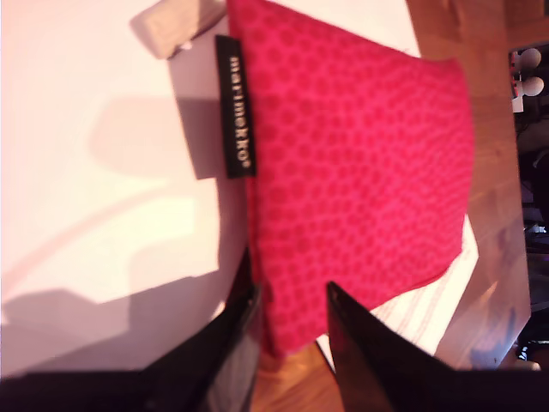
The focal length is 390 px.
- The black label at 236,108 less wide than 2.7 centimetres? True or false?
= True
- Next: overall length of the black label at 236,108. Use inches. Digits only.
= 1.9
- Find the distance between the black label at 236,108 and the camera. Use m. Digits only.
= 0.139
